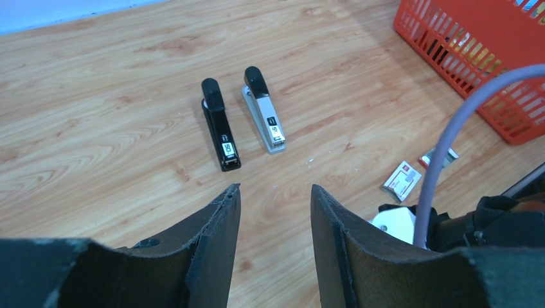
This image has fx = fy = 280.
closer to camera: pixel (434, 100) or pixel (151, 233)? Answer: pixel (151, 233)
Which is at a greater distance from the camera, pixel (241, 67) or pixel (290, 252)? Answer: pixel (241, 67)
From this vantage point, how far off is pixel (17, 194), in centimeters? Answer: 38.9cm
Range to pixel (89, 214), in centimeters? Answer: 38.8cm
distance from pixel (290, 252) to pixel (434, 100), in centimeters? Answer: 43.8cm
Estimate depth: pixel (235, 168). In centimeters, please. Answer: 44.4cm
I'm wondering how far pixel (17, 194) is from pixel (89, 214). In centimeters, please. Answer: 10.7cm
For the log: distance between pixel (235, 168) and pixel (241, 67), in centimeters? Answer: 22.5cm
